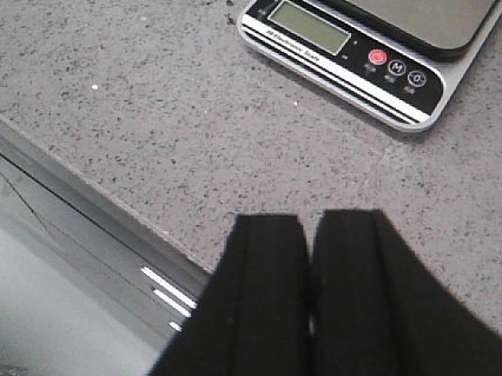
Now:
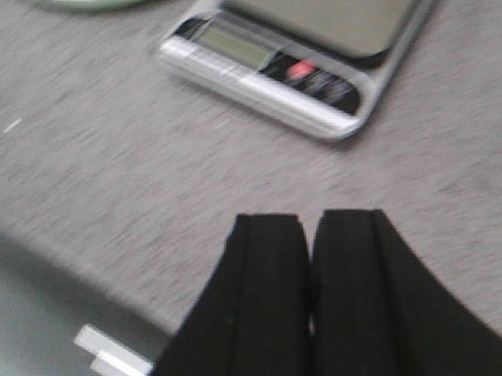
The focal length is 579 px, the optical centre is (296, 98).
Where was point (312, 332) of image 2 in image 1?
on the gripper
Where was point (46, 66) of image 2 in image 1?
[126, 30]
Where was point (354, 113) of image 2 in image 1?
[429, 107]
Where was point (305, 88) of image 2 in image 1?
[380, 77]
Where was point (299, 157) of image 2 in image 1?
[372, 145]
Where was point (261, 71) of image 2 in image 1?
[335, 55]
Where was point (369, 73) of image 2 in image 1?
[447, 66]
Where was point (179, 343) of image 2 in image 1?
on the gripper
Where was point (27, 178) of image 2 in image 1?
[107, 142]
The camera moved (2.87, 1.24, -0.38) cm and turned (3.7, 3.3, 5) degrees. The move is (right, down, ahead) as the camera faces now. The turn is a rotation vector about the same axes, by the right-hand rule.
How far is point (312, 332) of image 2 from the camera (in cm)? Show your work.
In image 1: it moves with the camera, so can't triangulate
Estimated depth ≈ 8.2 cm
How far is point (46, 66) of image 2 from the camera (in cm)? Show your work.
In image 1: (126, 30)
Lens distortion: small
Without the rotation = (126, 30) rotated by (-3.7, -3.3, -5) degrees = (86, 83)
Disparity in x = 86 - 46 = 40 px
Pixels from centre = 86 - 296 = -210 px
Depth = (focal length * move right - pixels from centre * move ahead) / disparity = (579 * 2.87 - (-210) * (-0.38)) / 40 = (1661.73 - 79.8) / 40 = 1581.93 / 40 = 39.5 cm
